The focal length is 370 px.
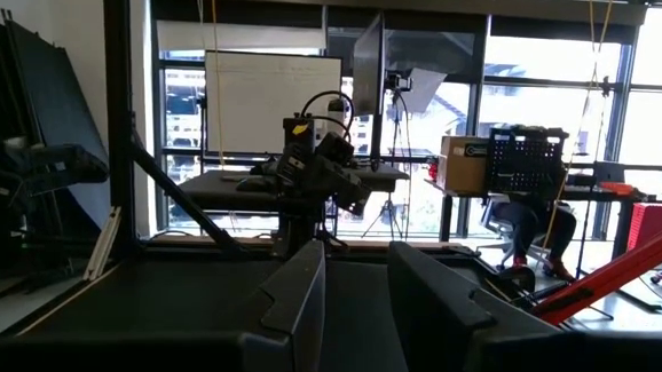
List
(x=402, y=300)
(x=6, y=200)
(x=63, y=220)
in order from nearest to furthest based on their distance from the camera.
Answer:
(x=402, y=300)
(x=6, y=200)
(x=63, y=220)

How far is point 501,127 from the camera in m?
2.364

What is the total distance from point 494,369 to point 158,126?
3.959 meters

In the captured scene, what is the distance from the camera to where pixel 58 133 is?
103.98 inches

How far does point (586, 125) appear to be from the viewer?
3655 millimetres

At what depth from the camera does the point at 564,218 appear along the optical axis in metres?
2.801

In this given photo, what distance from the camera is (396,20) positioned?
3477mm

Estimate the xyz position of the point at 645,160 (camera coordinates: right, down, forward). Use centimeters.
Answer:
(312.0, -24.9, 368.7)

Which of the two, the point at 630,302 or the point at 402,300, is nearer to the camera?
the point at 402,300

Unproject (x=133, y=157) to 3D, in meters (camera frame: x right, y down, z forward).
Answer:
(-0.382, -0.055, 0.713)

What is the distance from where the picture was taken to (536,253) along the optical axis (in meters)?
3.117

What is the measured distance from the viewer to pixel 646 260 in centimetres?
34.6

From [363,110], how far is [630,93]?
3.491m

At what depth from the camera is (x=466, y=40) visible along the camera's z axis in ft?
11.530

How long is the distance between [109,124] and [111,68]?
0.338ft

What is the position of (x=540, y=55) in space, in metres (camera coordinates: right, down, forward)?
(1.989, -1.241, 3.553)

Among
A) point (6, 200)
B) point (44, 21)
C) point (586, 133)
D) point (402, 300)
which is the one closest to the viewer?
point (402, 300)

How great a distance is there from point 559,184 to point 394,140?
4.630ft

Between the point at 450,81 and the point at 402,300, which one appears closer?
the point at 402,300

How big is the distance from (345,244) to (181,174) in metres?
3.225

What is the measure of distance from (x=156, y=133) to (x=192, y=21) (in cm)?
110.9

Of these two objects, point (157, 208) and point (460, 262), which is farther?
point (157, 208)

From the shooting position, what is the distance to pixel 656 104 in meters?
3.623
